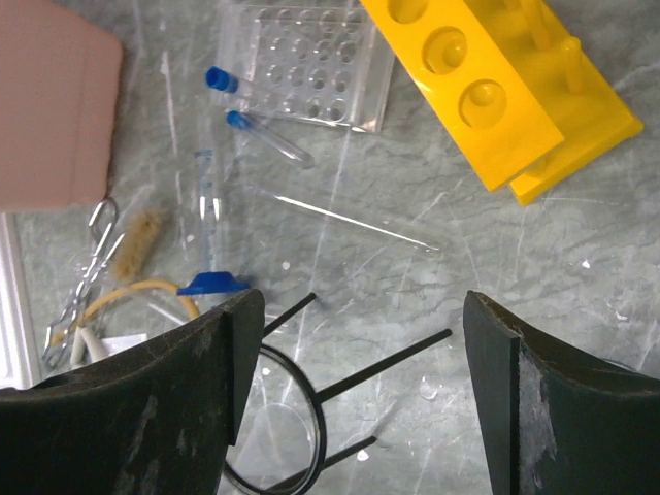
* **the spot at pixel (636, 96) observed depth:** 23.1cm
* **measured depth of the spot at pixel (125, 233):** 43.7cm
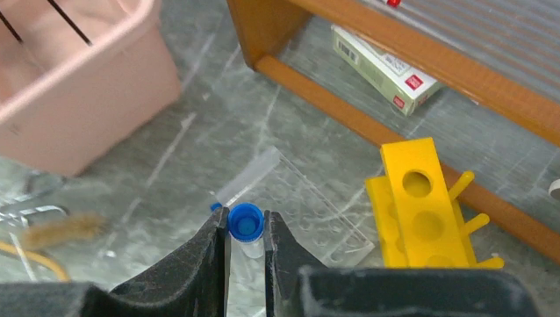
* **the spot at pixel (473, 225) observed depth:** 28.2cm
* **measured depth of the spot at pixel (283, 9):** 40.1cm
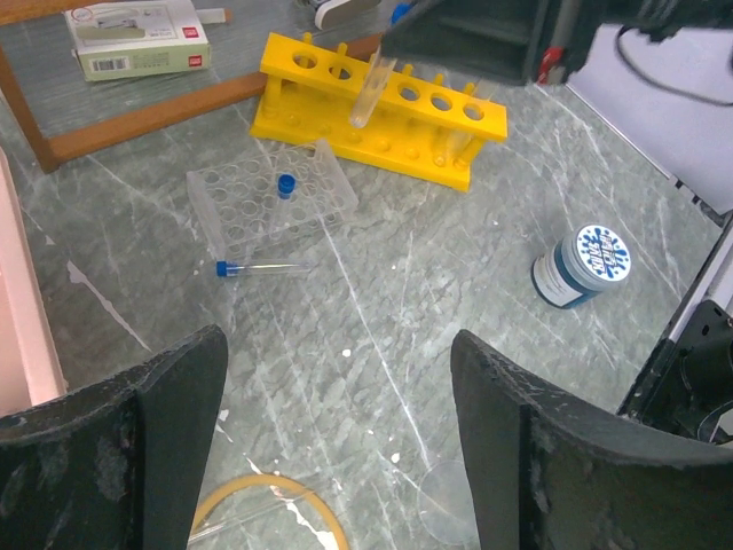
* **the spot at pixel (41, 172) observed depth:** 41.4cm
* **measured depth of the spot at pixel (183, 42):** 44.4cm
